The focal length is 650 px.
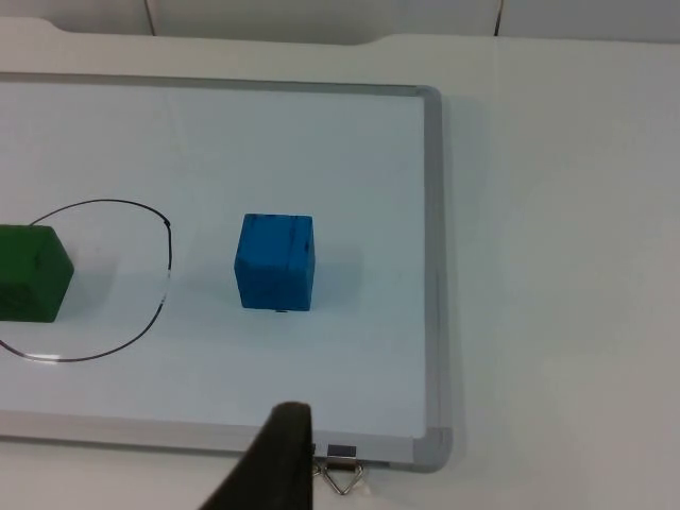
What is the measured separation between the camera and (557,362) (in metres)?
0.449

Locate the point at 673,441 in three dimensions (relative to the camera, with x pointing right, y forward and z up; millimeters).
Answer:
(210, 411, -106)

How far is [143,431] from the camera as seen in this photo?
0.418m

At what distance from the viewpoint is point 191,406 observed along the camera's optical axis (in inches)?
16.86

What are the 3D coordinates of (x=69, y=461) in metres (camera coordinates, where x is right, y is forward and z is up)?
(-0.169, 0.410, -0.118)

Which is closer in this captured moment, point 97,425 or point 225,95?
point 97,425

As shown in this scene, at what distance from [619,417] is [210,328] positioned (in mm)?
283

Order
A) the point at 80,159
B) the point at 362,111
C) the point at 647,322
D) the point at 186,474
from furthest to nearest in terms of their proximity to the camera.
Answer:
1. the point at 362,111
2. the point at 80,159
3. the point at 647,322
4. the point at 186,474

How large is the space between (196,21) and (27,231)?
39.9 cm

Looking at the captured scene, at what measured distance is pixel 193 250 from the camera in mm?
516

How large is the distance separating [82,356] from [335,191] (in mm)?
240

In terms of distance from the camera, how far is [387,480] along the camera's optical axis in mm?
398

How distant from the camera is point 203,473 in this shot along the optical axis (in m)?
0.403

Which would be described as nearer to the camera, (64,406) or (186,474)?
(186,474)

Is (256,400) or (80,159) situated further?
(80,159)

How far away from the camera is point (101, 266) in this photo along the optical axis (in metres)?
0.506

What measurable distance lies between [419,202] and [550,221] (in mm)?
109

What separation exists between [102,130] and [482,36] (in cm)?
41.7

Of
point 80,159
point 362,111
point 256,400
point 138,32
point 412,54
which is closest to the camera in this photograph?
point 256,400

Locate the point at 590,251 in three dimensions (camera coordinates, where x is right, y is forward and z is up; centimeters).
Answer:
(19.8, 51.5, 1.7)

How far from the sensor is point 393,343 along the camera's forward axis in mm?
457

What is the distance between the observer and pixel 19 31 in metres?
0.744

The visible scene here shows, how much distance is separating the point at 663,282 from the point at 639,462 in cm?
15.5
